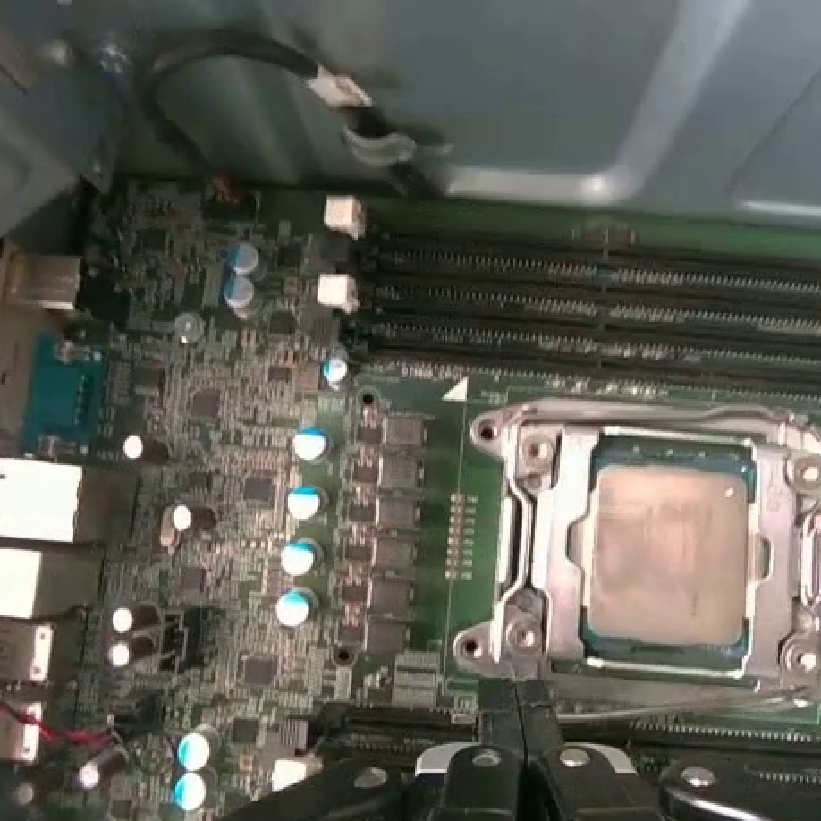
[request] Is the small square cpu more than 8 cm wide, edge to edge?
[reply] no
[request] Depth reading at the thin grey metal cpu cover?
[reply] 18.0 cm
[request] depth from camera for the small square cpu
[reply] 17.5 cm
